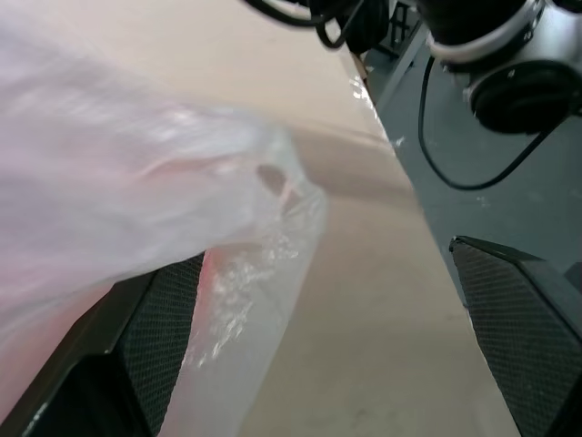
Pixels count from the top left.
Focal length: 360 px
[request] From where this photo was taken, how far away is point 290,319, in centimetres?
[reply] 14.1 centimeters
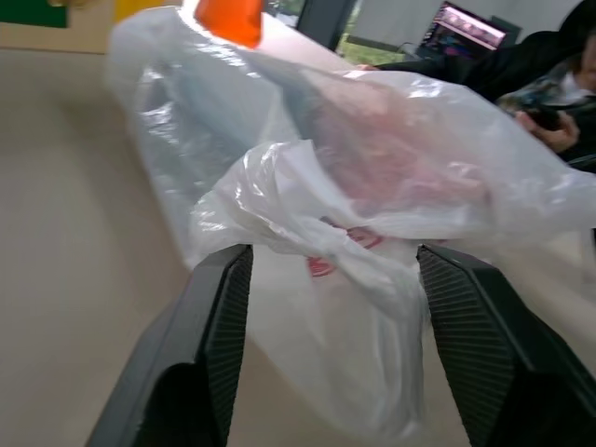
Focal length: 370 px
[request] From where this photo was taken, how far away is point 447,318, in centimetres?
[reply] 8.1 centimeters
